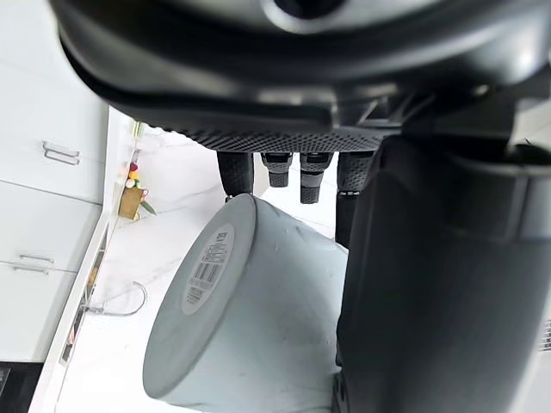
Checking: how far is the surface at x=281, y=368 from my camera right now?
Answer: 7.4 cm.
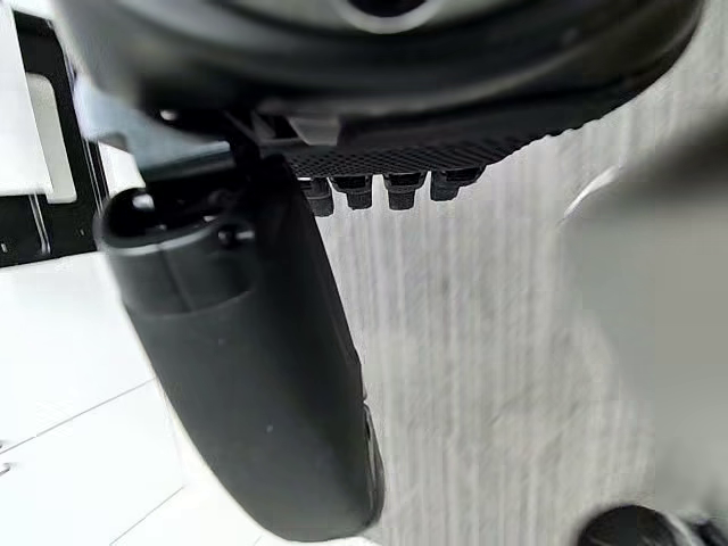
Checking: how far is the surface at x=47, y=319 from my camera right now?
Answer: 83.1 cm.
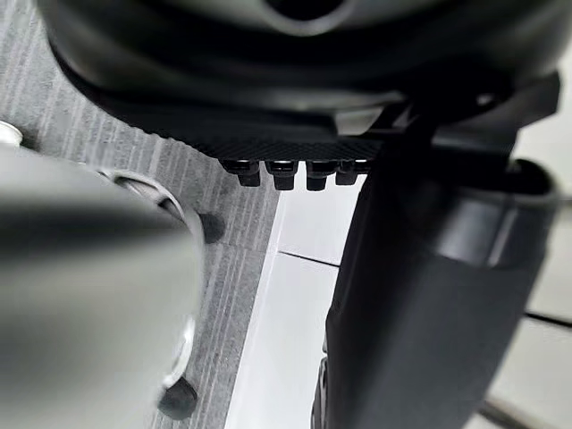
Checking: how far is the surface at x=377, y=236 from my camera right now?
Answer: 5.3 cm.
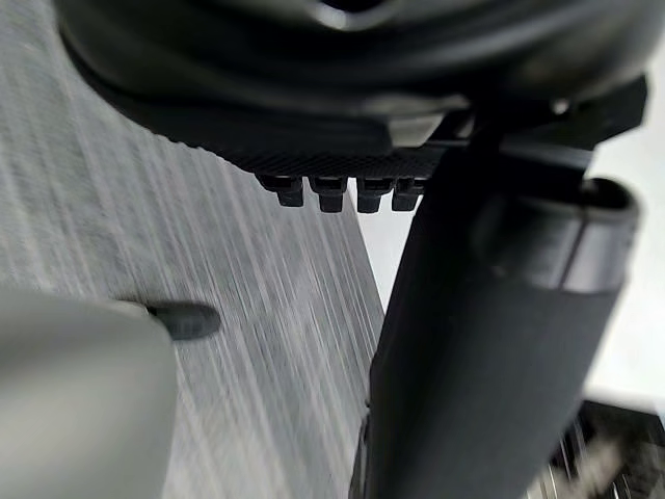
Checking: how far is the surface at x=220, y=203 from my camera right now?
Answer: 61.8 cm.
